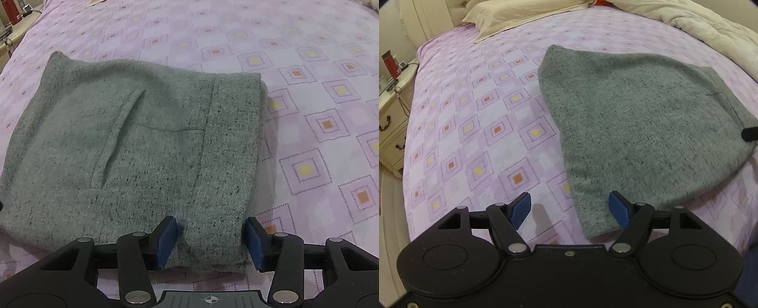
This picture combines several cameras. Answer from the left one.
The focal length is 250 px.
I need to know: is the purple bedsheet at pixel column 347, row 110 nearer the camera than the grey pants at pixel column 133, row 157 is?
No.
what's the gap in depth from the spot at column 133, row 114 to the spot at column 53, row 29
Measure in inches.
14
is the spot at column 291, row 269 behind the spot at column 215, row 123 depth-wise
No.
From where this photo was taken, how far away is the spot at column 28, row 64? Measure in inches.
18
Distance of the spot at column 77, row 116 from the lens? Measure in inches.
9
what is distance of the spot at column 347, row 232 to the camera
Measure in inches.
6
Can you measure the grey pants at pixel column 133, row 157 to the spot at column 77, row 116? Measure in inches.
4
